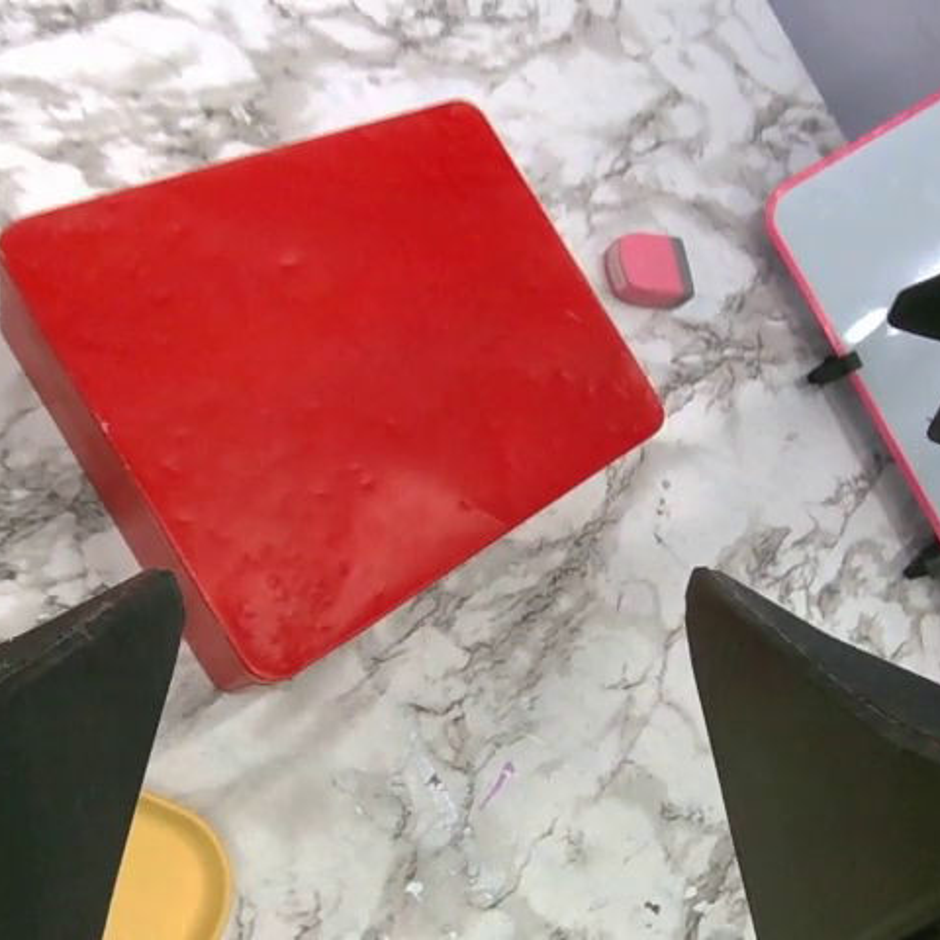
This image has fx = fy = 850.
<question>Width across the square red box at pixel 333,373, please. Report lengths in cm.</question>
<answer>Approximately 25.0 cm.</answer>
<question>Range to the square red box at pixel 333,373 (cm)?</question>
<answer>Roughly 35.4 cm.</answer>
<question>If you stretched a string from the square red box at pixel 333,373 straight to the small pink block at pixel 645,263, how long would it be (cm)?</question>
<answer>About 25.8 cm apart.</answer>
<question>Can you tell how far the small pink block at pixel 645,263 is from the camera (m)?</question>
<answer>Somewhere near 0.530 m.</answer>
